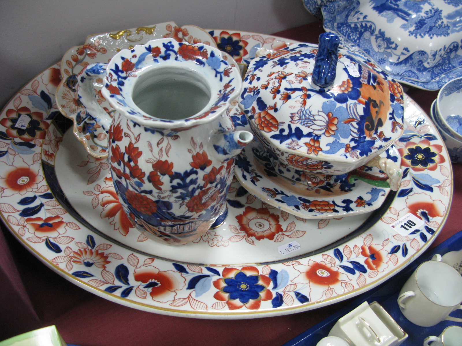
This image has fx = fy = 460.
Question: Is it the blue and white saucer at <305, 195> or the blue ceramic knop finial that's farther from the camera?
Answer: The blue and white saucer.

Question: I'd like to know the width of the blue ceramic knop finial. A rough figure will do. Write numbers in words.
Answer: Two centimetres.

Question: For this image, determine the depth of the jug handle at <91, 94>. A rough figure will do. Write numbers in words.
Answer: Fifty-one centimetres.

